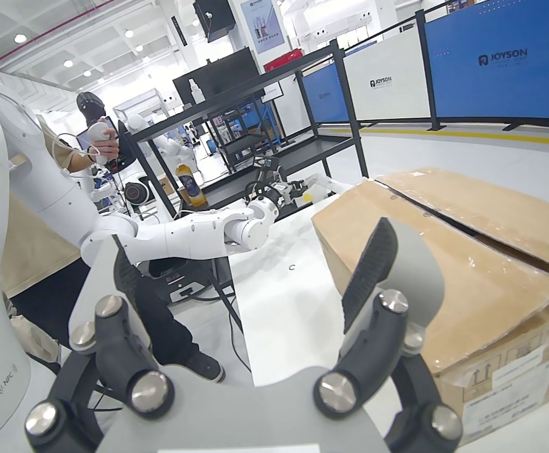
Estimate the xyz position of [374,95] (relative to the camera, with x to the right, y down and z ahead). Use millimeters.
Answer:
(1321, -1692, 3326)

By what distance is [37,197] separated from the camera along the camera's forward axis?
0.41 metres

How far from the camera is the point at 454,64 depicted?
2246 mm

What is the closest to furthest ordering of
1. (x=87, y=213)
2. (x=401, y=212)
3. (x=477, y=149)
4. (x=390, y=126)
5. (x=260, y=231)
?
(x=401, y=212)
(x=87, y=213)
(x=260, y=231)
(x=477, y=149)
(x=390, y=126)

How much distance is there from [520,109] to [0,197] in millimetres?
3049

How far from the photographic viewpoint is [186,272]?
1.37 meters

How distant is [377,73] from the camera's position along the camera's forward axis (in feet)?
10.08

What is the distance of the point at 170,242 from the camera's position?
56.0cm

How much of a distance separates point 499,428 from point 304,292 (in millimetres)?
336

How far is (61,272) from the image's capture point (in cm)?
67.8

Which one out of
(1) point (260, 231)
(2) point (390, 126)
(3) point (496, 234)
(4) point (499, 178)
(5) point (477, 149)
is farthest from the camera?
(2) point (390, 126)

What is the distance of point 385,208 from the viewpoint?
373mm

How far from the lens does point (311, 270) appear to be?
0.59m

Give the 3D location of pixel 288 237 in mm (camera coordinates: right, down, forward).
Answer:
(34, 49, 744)

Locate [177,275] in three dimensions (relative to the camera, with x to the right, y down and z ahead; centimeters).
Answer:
(-53.5, 29.3, 135.5)

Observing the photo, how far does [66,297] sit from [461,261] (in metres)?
0.93

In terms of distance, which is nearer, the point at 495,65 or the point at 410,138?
the point at 495,65

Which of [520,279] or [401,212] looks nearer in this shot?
[520,279]

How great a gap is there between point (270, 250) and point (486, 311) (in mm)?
541

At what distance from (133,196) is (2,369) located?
126.3cm

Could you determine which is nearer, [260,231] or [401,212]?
[401,212]

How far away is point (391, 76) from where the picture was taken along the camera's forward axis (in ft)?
9.58
